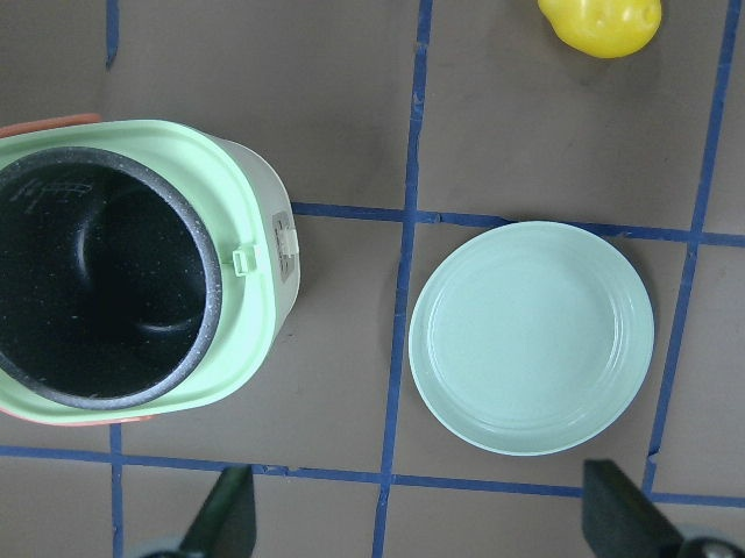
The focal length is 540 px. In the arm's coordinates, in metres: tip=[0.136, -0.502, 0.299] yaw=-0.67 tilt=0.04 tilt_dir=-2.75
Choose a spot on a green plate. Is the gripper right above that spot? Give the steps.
Green plate: pixel (531, 334)
Spot straight below the gripper: (397, 300)
Offset right in the picture ≈ 0.114 m
Offset up in the picture ≈ -0.030 m
Picture right, in the arm's axes = (cos(yaw), sin(yaw)) = (cos(-0.67), sin(-0.67)) = (0.784, -0.621)
Picture up, in the arm's axes = (-sin(yaw), cos(yaw)) = (0.621, 0.784)
Move = offset right × picture right + offset up × picture up = 0.114 × (0.784, -0.621) + (-0.030) × (0.621, 0.784) = (0.071, -0.094) m
New position = tip + move = (0.136, -0.502) + (0.071, -0.094) = (0.207, -0.596) m
Distance to move = √(0.071² + (-0.094)²) = 0.118 m
Lined up (within 0.02 m)? 0.118 ≥ 0.02, so no
